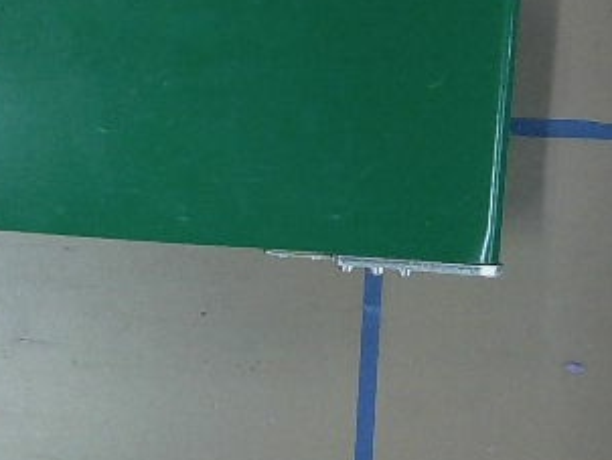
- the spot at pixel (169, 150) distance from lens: 43.8cm
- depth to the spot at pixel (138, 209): 44.0cm
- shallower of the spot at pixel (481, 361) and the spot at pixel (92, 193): The spot at pixel (92, 193)
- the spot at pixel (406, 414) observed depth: 53.2cm
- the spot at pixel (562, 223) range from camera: 51.8cm
